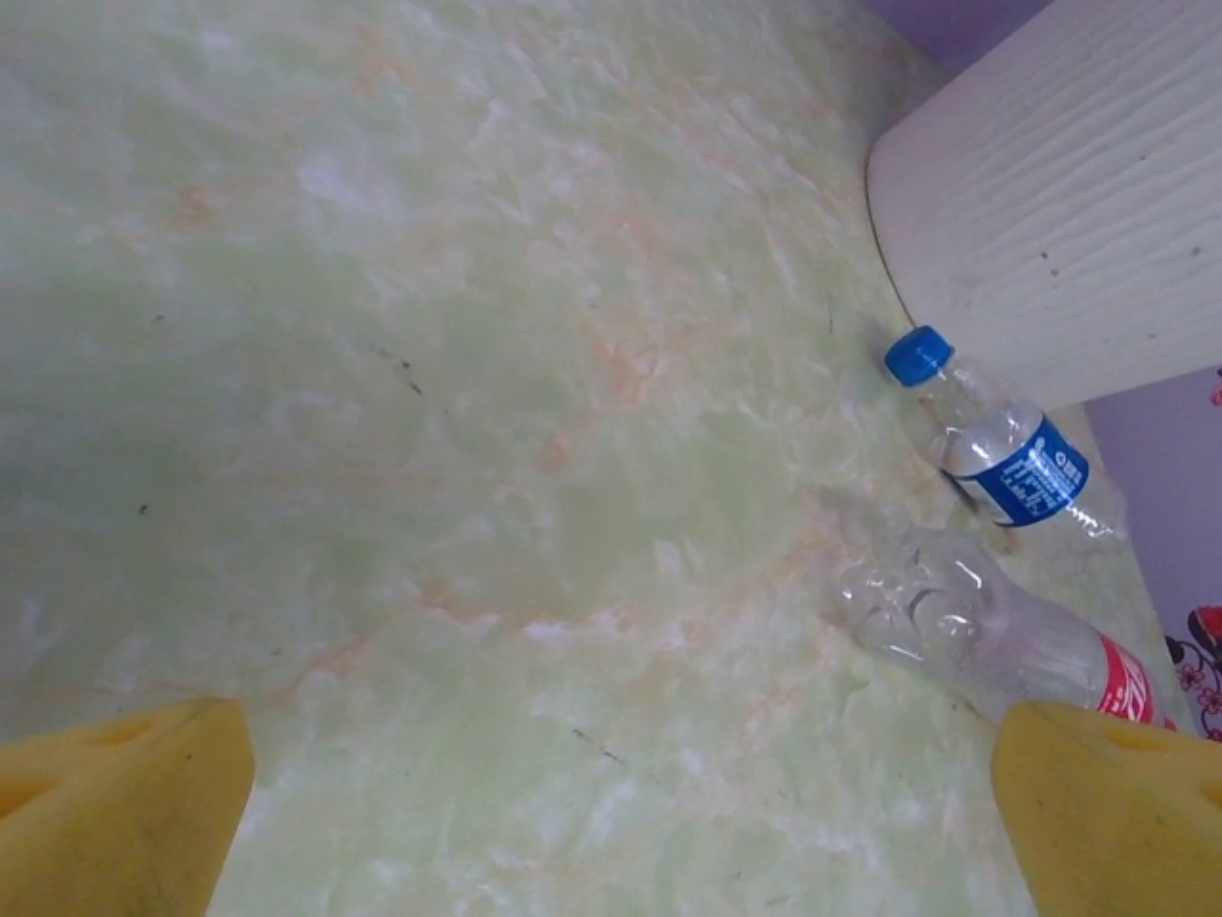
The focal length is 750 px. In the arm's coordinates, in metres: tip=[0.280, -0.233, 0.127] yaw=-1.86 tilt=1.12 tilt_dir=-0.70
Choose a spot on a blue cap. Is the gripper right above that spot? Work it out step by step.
Blue cap: pixel (919, 358)
Spot straight below the gripper: (312, 748)
Gap right in the image ≈ 0.260 m
Gap up in the image ≈ 0.204 m
Image right, in the arm's axes = (cos(yaw), sin(yaw)) = (cos(-1.86), sin(-1.86)) = (-0.285, -0.958)
Image up, in the arm's axes = (-sin(yaw), cos(yaw)) = (0.958, -0.285)
Move = gap right × image right + gap up × image up = 0.260 × (-0.285, -0.958) + 0.204 × (0.958, -0.285) = (0.121, -0.307) m
New position = tip + move = (0.280, -0.233) + (0.121, -0.307) = (0.401, -0.540) m
Distance to move = √(0.121² + (-0.307)²) = 0.330 m
Lined up (within 0.02 m)? 0.330 ≥ 0.02, so no
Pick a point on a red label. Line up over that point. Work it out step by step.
Red label: pixel (1125, 682)
Spot straight below the gripper: (312, 748)
Gap right in the image ≈ 0.331 m
Gap up in the image ≈ 0.045 m
Image right, in the arm's axes = (cos(yaw), sin(yaw)) = (cos(-1.86), sin(-1.86)) = (-0.285, -0.958)
Image up, in the arm's axes = (-sin(yaw), cos(yaw)) = (0.958, -0.285)
Move = gap right × image right + gap up × image up = 0.331 × (-0.285, -0.958) + 0.045 × (0.958, -0.285) = (-0.051, -0.330) m
New position = tip + move = (0.280, -0.233) + (-0.051, -0.330) = (0.229, -0.563) m
Distance to move = √((-0.051)² + (-0.330)²) = 0.334 m
Lined up already (within 0.02 m)? 0.334 ≥ 0.02, so no
